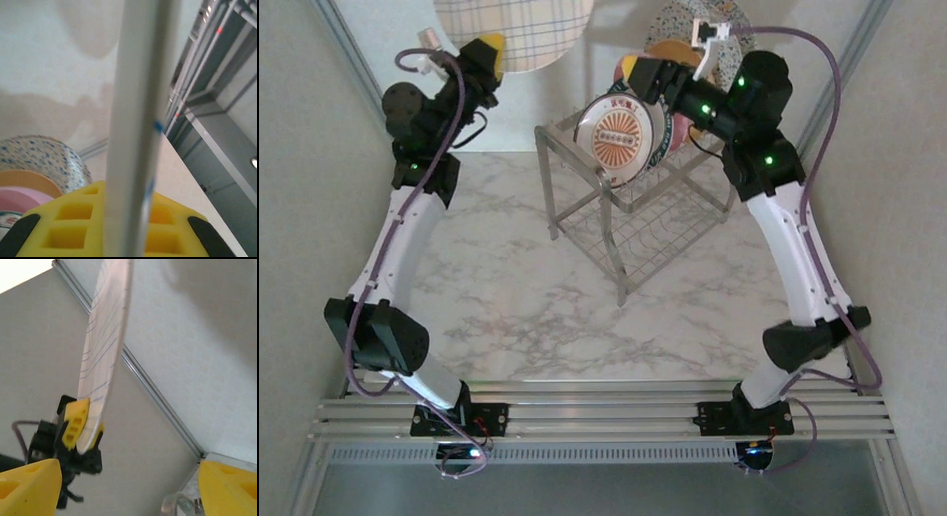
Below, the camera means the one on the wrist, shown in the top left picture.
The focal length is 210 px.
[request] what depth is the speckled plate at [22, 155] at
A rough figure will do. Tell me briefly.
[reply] 0.4 meters.
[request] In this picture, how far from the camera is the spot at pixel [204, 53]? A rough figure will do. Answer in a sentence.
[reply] Its depth is about 2.4 meters.
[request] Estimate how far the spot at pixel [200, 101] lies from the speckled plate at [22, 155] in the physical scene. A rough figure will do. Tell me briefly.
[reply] About 3.5 meters.
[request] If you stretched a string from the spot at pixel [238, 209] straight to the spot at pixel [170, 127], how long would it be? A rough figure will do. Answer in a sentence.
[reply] It comes to 1.8 meters.
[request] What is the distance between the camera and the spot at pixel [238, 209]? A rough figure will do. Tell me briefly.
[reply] Maybe 3.6 meters.
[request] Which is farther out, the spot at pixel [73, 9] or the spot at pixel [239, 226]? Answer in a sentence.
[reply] That would be the spot at pixel [239, 226].
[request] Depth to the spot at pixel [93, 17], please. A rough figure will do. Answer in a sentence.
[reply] It's 0.4 meters away.
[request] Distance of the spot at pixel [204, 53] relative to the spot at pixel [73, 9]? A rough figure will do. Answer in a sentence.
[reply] I get 2.4 meters.
